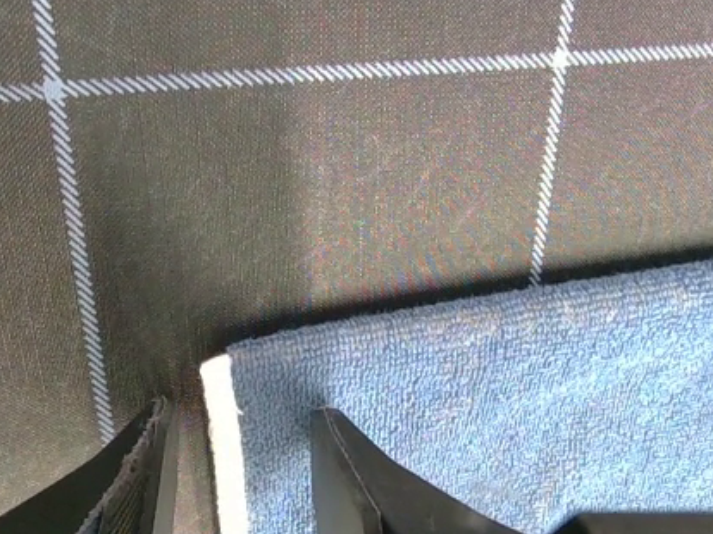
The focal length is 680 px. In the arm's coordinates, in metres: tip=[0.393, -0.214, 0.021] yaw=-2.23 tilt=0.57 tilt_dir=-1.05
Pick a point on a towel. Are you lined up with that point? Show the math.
Towel: at (648, 390)
Going straight down, the gripper lands at: (243, 420)
Gap right in the image ~ 0.106 m
Gap up in the image ~ -0.003 m
Image right, in the arm's axes = (cos(yaw), sin(yaw)) = (cos(-2.23), sin(-2.23)) = (-0.612, -0.790)
Image up, in the arm's axes = (-sin(yaw), cos(yaw)) = (0.790, -0.612)
Move = gap right * image right + gap up * image up = 0.106 * (-0.612, -0.790) + (-0.003) * (0.790, -0.612) = (-0.067, -0.082) m
Target = tip + move = (0.393, -0.214) + (-0.067, -0.082) = (0.326, -0.296) m
Distance to move = sqrt((-0.067)**2 + (-0.082)**2) = 0.106 m
Lined up (within 0.02 m)? 0.106 >= 0.02, so no
